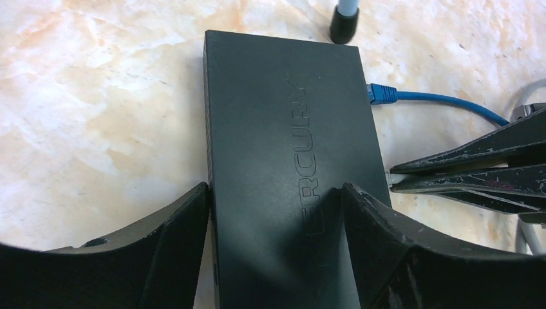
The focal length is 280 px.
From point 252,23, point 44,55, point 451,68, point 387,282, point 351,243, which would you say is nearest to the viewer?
point 387,282

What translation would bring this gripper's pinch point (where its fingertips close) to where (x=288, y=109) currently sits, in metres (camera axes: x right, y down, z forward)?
(0.006, -0.044, 0.004)

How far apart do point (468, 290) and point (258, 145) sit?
0.10 meters

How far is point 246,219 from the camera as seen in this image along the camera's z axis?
131 millimetres

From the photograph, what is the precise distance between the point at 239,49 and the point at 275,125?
49mm

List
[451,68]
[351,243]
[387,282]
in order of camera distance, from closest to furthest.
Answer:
[387,282]
[351,243]
[451,68]

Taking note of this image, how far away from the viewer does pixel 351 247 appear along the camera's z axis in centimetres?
13.1

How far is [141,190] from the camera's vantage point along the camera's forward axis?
5.75 inches

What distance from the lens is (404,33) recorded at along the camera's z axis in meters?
0.24

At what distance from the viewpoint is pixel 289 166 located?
0.14 meters

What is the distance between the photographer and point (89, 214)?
0.446ft

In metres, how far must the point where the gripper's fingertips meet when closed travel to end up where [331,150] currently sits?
0.04

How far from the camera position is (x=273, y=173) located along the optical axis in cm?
14.1

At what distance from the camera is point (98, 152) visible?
14.5 centimetres

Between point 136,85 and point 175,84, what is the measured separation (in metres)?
0.02

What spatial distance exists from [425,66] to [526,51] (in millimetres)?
149

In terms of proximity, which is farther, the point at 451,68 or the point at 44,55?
the point at 451,68

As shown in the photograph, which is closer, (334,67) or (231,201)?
(231,201)

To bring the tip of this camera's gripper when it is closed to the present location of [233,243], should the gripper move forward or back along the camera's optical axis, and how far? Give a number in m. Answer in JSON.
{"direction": "back", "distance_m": 0.023}

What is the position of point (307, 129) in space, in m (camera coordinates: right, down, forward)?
(0.016, -0.014, 0.153)

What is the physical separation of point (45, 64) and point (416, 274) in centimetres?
19.6

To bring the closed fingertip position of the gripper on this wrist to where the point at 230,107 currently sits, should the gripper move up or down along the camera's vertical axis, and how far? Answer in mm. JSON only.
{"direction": "up", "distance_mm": 44}

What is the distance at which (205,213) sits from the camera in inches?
5.24

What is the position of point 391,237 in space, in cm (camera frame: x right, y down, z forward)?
(3.5, 2.6, 8.5)

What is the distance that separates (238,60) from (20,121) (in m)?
0.11

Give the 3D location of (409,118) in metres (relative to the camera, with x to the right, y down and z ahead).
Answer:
(0.103, -0.028, 0.216)

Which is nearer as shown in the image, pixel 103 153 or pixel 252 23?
pixel 103 153
